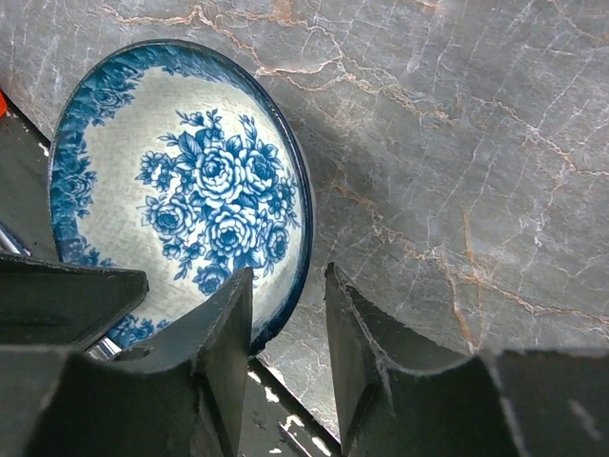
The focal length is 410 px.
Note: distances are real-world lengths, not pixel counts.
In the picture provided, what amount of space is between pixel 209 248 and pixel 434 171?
0.104m

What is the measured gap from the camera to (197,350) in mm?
75

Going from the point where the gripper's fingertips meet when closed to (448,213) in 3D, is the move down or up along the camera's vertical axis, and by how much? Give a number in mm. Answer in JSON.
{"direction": "up", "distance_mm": 23}

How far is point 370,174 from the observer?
0.182 metres

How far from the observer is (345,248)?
18.7 cm

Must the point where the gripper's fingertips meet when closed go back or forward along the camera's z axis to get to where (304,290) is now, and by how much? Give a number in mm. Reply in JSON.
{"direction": "forward", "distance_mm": 46}

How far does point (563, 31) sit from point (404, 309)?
12.4cm

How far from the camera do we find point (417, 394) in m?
0.046

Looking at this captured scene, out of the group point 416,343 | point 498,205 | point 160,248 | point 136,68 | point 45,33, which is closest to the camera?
point 416,343

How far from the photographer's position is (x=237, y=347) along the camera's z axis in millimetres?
98

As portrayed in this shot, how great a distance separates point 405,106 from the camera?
17.5 centimetres

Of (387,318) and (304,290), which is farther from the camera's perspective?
(304,290)

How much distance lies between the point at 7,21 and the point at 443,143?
0.262m

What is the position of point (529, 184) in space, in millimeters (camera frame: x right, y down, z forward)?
(88, -17, 163)

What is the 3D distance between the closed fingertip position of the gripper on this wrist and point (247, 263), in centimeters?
3.6

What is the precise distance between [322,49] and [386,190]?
2.75 inches

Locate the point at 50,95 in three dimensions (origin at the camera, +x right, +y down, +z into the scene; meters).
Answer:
(-0.148, -0.077, 0.234)

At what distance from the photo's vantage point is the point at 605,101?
154 mm

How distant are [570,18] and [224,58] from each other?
13.0 cm

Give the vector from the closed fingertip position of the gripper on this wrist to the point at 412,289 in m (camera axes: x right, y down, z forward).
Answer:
(0.053, 0.009, 0.030)

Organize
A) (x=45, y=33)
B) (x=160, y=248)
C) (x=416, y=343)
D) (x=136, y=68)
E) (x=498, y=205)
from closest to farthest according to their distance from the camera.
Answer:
(x=416, y=343)
(x=136, y=68)
(x=498, y=205)
(x=160, y=248)
(x=45, y=33)

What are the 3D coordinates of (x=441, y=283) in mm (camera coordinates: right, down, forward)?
(58, 23, 176)

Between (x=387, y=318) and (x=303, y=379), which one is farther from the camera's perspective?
(x=303, y=379)

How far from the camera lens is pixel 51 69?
0.233 meters

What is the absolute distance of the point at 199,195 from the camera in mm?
187

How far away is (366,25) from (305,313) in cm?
13.2
